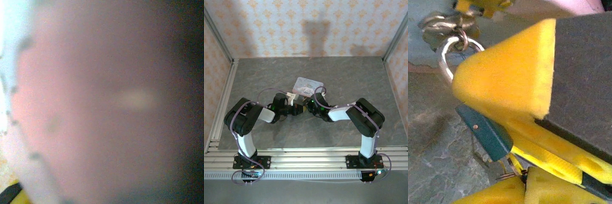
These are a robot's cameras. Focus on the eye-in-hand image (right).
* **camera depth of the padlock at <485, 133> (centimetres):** 7.5
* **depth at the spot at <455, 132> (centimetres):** 11.7
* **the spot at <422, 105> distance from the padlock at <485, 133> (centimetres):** 5.0
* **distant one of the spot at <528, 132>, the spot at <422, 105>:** spot at <422, 105>
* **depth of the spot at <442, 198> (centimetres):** 10.1
